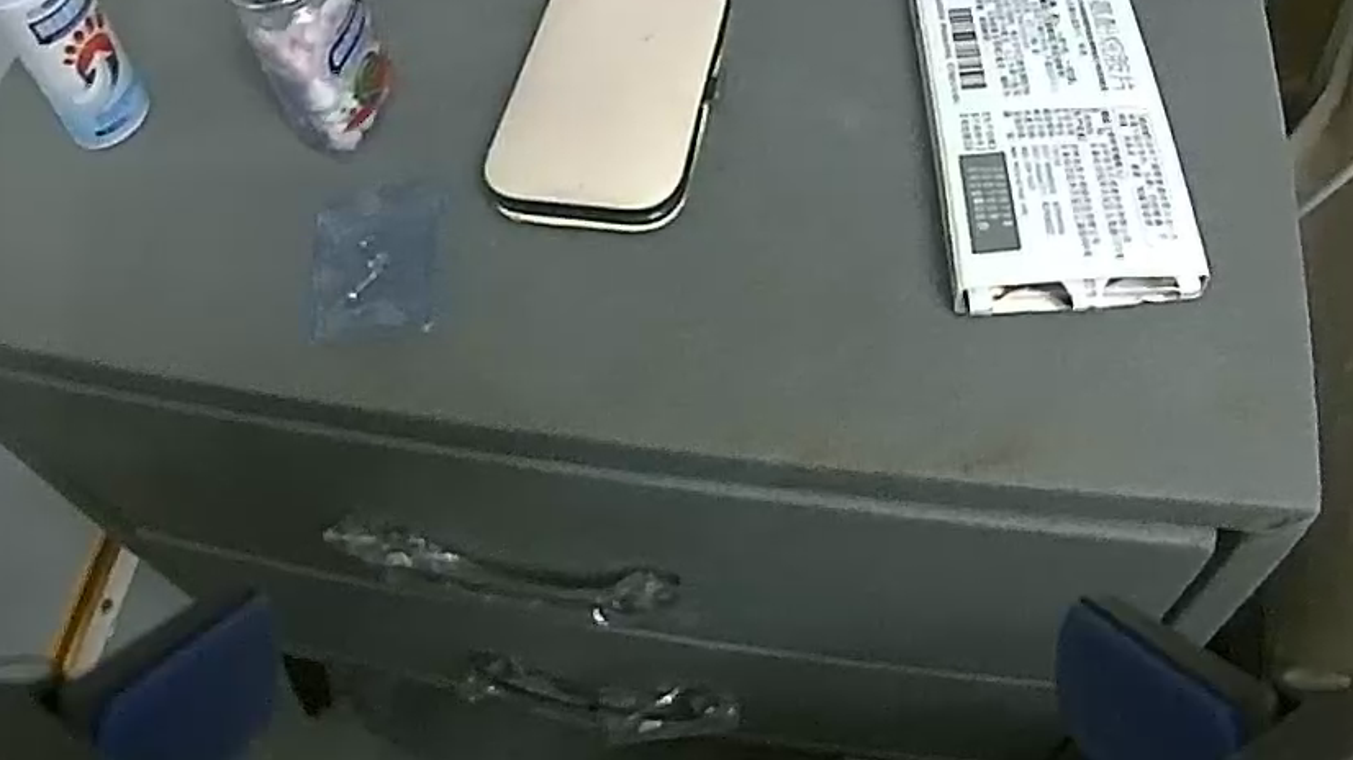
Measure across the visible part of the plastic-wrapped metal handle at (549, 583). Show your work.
Physical size ≈ 12.4 cm
Edges: (331, 545), (671, 605)
Size in pixels = √((671 - 331)² + (605 - 545)²) = 345 px
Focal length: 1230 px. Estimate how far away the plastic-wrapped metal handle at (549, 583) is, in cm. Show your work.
Depth = focal length · physical size / size in pixels = 1230 · 12.4 / 345 = 44.2 cm
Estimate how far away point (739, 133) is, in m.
0.374
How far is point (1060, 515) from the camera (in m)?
0.311
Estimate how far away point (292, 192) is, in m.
0.386
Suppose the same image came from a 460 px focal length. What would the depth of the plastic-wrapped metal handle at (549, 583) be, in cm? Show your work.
Depth = focal length · physical size / size in pixels = 460 · 12.4 / 345 = 16.5 cm
